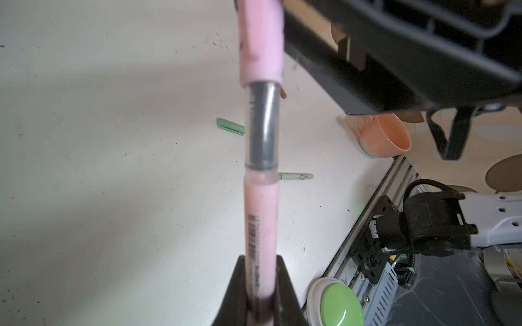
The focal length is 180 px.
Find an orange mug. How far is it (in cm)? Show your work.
Location: (385, 140)
Edge pixels: (359, 138), (408, 133)
Size in the image = √((408 − 359)² + (138 − 133)²) = 49 px
Actual size ≈ 12.9 cm
Distance from the camera = focal length × actual size ÷ size in the image = 180 × 12.9 ÷ 49 = 47.4 cm
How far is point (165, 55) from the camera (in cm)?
35.2
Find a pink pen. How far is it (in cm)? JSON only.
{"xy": [261, 40], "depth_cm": 4.6}
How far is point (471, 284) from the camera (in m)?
0.46
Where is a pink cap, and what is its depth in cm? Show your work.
Location: (261, 16)
Edge pixels: (240, 43), (283, 42)
Size in the image = √((283 − 240)² + (43 − 42)²) = 43 px
Actual size ≈ 1.2 cm
Distance from the camera = focal length × actual size ÷ size in the image = 180 × 1.2 ÷ 43 = 5.0 cm
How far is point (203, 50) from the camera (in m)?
0.40
